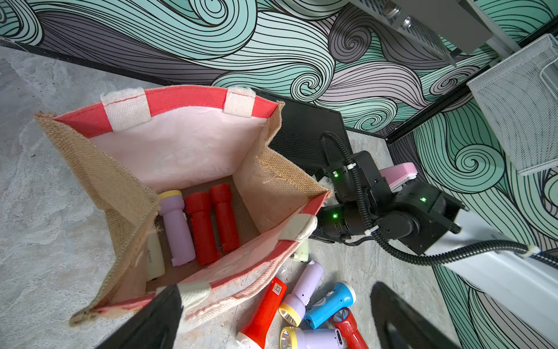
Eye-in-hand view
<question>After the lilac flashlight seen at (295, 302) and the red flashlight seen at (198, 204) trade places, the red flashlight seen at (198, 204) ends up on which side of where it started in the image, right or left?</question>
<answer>right</answer>
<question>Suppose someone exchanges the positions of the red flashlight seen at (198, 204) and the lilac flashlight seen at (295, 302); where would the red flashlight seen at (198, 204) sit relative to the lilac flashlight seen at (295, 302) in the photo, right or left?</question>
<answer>right</answer>
